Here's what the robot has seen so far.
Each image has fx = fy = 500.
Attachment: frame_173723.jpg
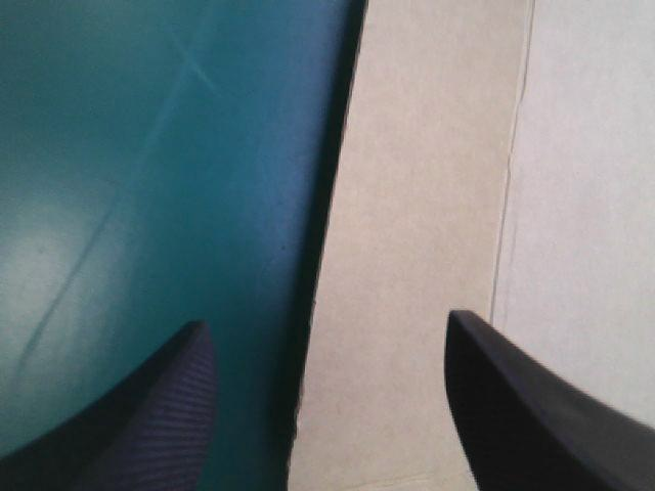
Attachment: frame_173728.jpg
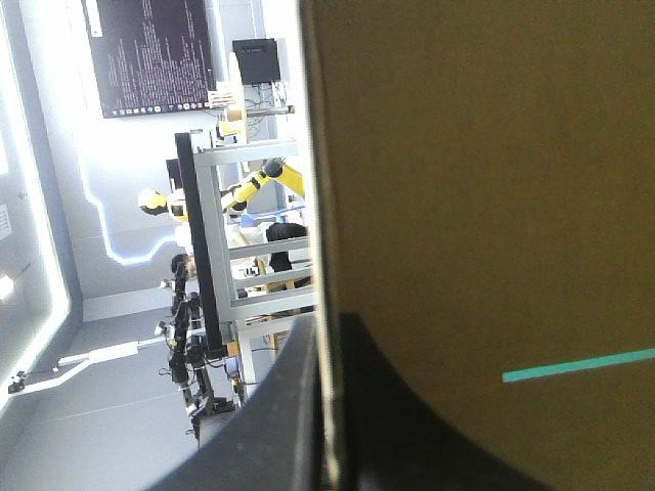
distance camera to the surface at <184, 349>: 222.8 centimetres
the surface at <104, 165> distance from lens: 505.6 centimetres
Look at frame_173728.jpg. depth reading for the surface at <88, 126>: 495.1 centimetres
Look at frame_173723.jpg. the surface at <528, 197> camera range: 25.3 centimetres
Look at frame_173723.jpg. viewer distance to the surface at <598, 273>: 25.2 centimetres
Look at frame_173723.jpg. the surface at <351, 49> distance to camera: 24.9 centimetres
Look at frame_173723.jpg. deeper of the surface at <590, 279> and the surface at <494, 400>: the surface at <590, 279>
